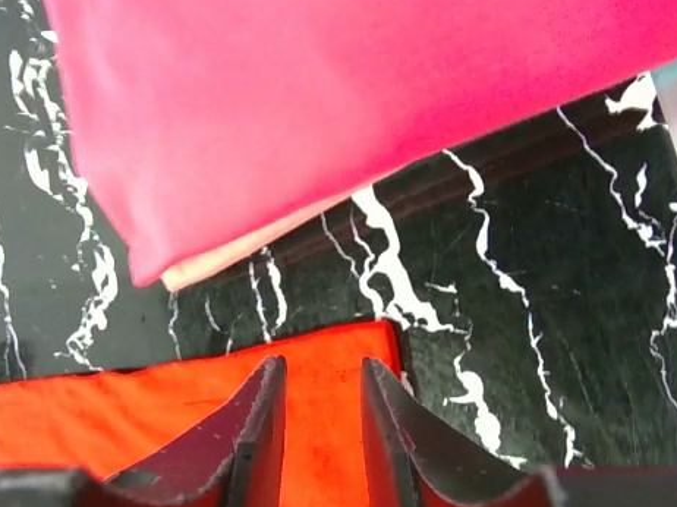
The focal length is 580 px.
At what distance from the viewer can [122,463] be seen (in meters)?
0.283

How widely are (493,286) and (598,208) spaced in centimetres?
4.1

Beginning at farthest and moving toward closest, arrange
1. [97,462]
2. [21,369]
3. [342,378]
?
1. [21,369]
2. [97,462]
3. [342,378]

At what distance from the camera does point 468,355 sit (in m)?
0.203

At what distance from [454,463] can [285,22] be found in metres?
0.132

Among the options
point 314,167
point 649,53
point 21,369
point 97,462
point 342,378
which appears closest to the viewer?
point 649,53

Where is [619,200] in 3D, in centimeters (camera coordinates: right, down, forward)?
(8.7, -1.6, 18.0)

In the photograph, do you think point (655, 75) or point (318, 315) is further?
point (318, 315)

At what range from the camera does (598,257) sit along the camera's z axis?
182mm

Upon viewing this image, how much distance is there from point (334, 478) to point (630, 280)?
0.133 metres

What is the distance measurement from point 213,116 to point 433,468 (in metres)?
0.132

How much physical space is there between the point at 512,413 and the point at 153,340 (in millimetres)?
170

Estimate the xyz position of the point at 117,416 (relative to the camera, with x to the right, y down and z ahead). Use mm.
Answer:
(-112, 83, 283)

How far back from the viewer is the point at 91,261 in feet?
0.961

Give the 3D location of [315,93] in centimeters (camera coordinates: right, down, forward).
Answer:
(-0.6, -4.4, 16.0)

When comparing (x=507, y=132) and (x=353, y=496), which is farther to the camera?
(x=353, y=496)

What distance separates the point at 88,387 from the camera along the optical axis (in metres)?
0.290

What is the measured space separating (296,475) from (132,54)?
0.173 m

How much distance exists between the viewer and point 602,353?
7.16 inches

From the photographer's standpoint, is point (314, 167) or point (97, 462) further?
point (97, 462)

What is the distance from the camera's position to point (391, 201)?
21.4 centimetres

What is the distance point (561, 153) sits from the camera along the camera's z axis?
18.7 centimetres

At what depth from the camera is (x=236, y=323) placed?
0.821 ft
